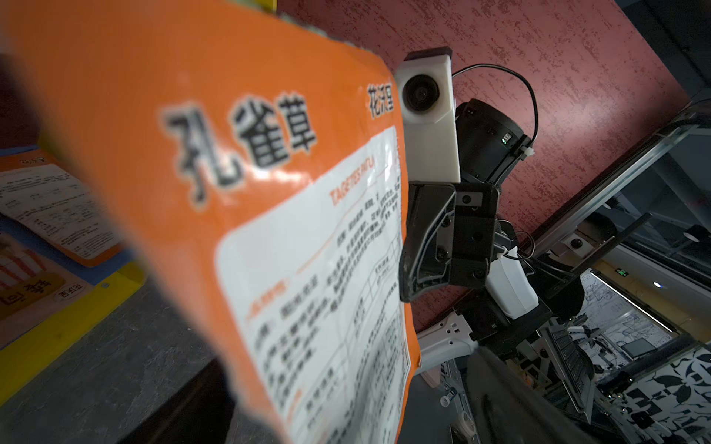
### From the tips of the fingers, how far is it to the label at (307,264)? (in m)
0.07

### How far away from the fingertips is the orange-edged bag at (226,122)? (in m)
0.09

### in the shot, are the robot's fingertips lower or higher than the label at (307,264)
lower

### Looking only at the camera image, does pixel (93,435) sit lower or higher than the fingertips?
lower

